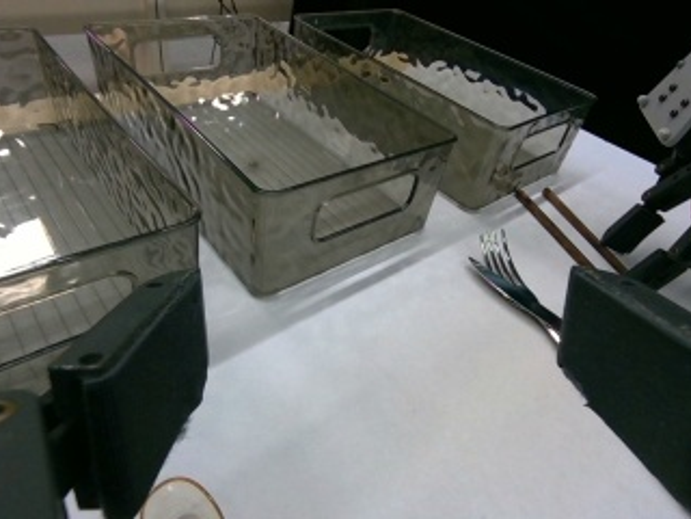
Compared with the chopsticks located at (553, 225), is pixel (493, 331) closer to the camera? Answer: yep
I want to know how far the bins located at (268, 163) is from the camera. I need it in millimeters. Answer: around 386 mm
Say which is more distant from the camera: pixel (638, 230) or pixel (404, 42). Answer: pixel (404, 42)
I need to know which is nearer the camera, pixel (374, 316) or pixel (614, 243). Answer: pixel (374, 316)
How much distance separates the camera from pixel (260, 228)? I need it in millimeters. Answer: around 243 mm
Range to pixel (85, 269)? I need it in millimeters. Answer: around 181 mm
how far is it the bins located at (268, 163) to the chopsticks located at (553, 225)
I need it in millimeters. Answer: around 241 mm
